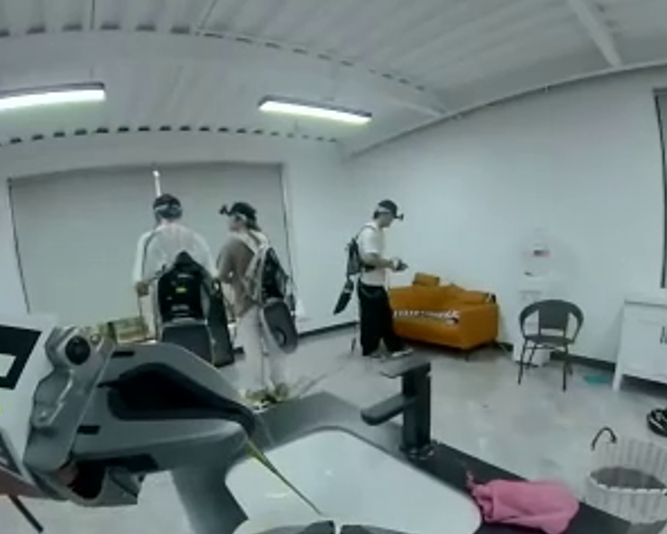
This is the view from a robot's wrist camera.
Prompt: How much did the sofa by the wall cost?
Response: I can't tell the sofa's price from a photo.

Prompt: farther from camera: pixel 107,260 than pixel 546,334? Return a boolean.
Response: True

Prompt: If I drew a straight line from the pink cloth at 523,503 to pixel 546,334, how long would it be (m)?
Response: About 2.86 meters.

Prompt: Depth to the pink cloth at 523,503, please. Use m.
Response: About 0.36 meters.

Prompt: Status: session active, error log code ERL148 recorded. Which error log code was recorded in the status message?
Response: ERL148

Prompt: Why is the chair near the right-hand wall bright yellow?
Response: It's not yellow; it's dark grey.

Prompt: Could you tell me how far apart pixel 490,420 and pixel 366,68 really are (m)?
Response: About 3.13 meters.

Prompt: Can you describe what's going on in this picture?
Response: Three people wearing caps and backpacks stand in a white-walled room with a sofa and a chair, seen past grey and black equipment and a pink cloth in the foreground.

